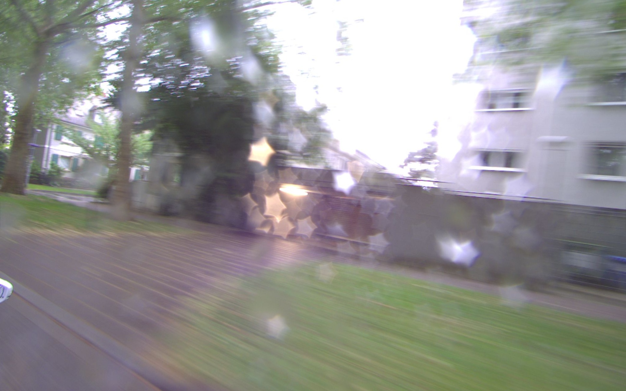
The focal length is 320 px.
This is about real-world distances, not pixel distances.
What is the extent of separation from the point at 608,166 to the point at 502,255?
7.67 metres

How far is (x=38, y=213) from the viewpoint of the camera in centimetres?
976

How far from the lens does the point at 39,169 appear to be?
3318 cm

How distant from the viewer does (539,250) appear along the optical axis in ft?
31.7

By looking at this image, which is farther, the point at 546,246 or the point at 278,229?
the point at 278,229

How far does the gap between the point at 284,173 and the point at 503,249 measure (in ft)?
26.0

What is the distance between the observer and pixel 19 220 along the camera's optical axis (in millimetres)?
7716

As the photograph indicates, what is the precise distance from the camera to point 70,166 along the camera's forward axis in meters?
35.8

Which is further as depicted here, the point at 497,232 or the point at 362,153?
the point at 362,153

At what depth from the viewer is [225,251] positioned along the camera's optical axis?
842cm

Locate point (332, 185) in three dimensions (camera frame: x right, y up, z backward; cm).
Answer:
(67, 65, -1167)

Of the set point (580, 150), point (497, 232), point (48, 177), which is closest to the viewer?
point (497, 232)

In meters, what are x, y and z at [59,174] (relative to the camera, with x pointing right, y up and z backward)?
(-25.89, 2.88, -32.64)

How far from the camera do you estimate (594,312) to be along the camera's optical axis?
6575 millimetres

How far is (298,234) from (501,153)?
38.6ft

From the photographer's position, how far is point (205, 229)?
41.1 feet

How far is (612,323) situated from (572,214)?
691 centimetres

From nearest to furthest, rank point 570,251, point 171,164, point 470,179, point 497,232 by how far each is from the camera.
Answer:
point 497,232 < point 570,251 < point 470,179 < point 171,164

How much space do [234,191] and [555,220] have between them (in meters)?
12.4

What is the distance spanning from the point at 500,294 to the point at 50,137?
4250 centimetres

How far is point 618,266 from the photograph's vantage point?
32.6ft

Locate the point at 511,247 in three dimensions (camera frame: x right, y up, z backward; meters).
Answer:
(5.36, -1.13, -8.76)

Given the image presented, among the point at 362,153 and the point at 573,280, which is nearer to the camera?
the point at 573,280
